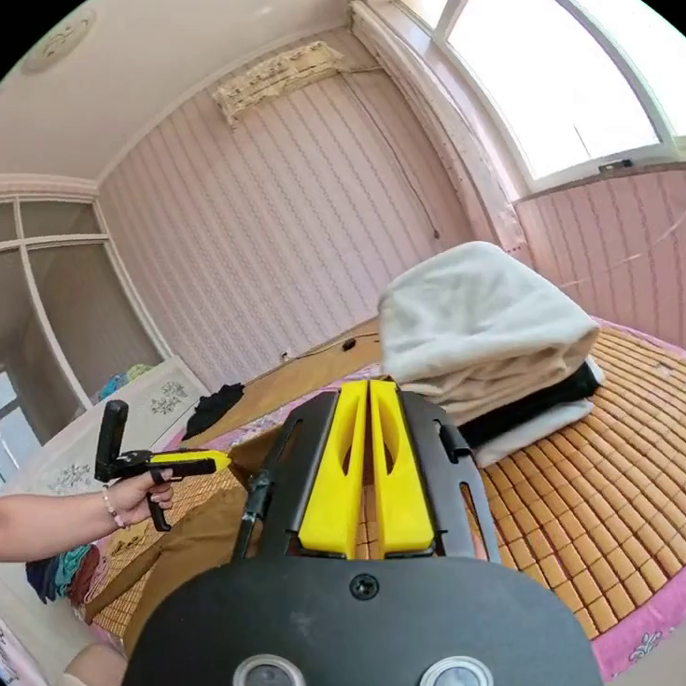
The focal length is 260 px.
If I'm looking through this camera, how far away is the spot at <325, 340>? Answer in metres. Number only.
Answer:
1.78
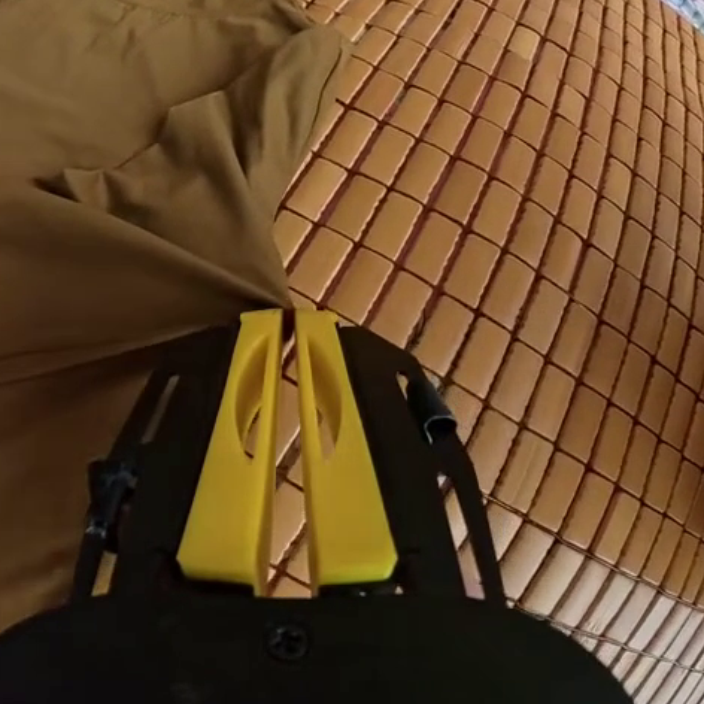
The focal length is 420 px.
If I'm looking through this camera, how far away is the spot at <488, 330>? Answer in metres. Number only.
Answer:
0.19
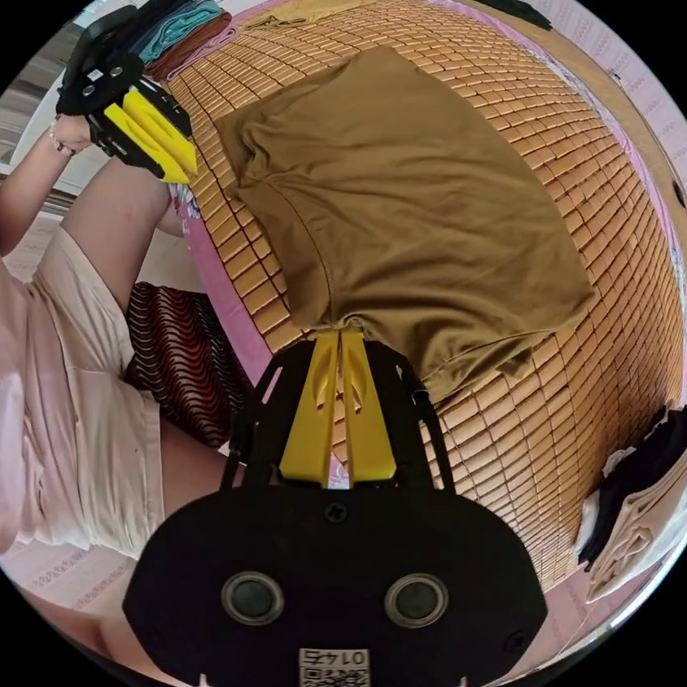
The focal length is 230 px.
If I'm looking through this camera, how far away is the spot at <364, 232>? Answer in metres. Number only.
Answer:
0.18
